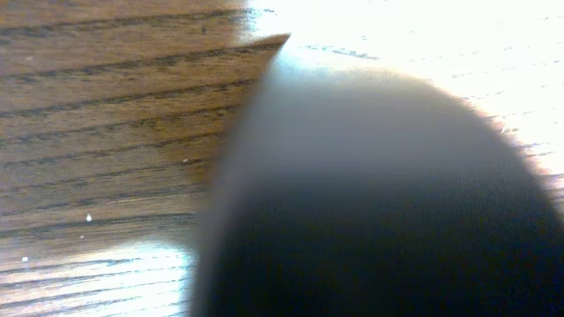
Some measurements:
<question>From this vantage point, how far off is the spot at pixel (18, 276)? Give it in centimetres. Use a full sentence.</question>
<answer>The distance from the camera to the spot at pixel (18, 276) is 7.6 cm.</answer>
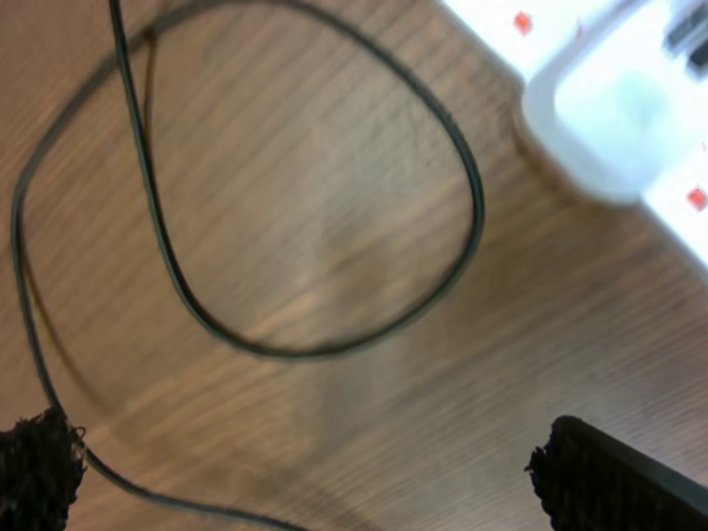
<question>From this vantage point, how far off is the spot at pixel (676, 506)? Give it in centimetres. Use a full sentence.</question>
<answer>The distance from the camera to the spot at pixel (676, 506) is 6.7 cm.</answer>
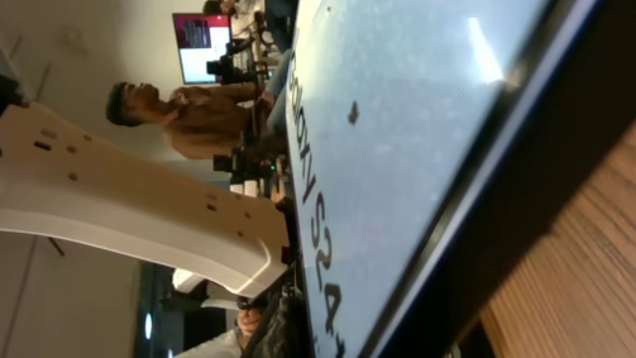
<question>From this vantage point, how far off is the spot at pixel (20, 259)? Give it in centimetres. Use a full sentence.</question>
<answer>The distance from the camera to the spot at pixel (20, 259) is 343.7 cm.</answer>
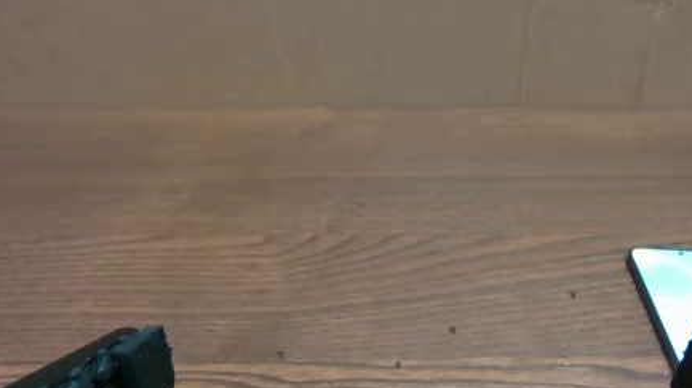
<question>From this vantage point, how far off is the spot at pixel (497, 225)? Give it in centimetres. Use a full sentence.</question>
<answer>The distance from the camera to the spot at pixel (497, 225) is 40.9 cm.</answer>
